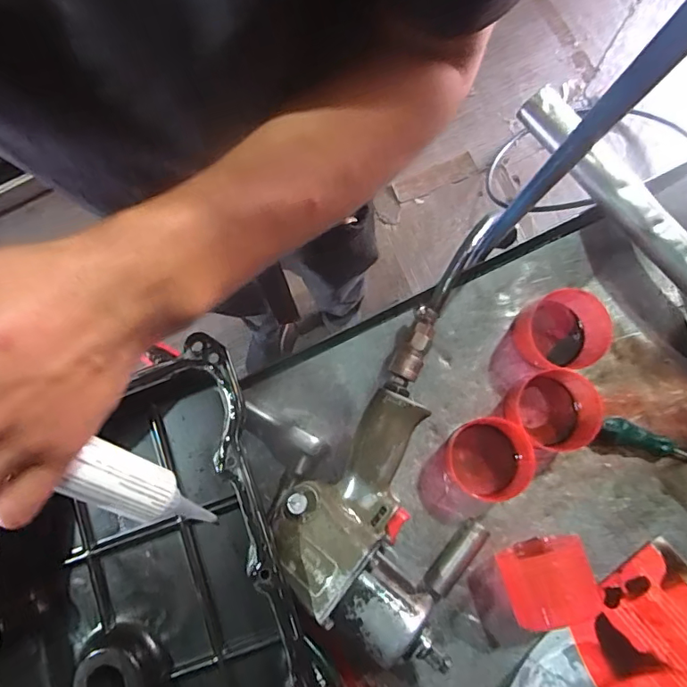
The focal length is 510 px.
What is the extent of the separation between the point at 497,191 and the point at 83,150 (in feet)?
4.086

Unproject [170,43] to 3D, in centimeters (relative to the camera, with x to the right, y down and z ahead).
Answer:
(-7.3, -12.6, 21.4)

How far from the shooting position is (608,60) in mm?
1413

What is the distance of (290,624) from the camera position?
36.3cm

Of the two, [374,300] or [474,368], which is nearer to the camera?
[474,368]

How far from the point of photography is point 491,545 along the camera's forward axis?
17.07 inches

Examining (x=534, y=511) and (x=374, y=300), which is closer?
(x=534, y=511)

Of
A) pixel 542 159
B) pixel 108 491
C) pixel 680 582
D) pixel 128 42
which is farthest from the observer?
pixel 542 159

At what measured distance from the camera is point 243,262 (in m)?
0.251

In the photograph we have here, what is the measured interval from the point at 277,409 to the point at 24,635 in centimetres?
26.8

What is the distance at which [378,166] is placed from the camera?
284mm

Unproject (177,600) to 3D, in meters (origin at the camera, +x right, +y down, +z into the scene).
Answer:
(-0.137, 0.212, 0.419)

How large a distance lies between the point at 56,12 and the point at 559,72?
61.68 inches

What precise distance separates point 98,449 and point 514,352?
35.1 cm

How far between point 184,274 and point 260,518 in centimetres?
21.7

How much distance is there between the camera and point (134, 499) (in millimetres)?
271

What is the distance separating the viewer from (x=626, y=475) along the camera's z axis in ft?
1.444

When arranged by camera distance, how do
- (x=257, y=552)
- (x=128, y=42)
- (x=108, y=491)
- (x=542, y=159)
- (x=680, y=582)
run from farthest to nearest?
(x=542, y=159) → (x=680, y=582) → (x=257, y=552) → (x=108, y=491) → (x=128, y=42)

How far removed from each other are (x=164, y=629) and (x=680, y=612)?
1.364ft

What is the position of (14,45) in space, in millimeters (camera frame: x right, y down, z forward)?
(-144, -130, 223)

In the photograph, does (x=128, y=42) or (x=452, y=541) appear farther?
(x=452, y=541)

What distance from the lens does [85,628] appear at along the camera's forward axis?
0.421 m

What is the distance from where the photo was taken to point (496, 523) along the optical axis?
0.436 m
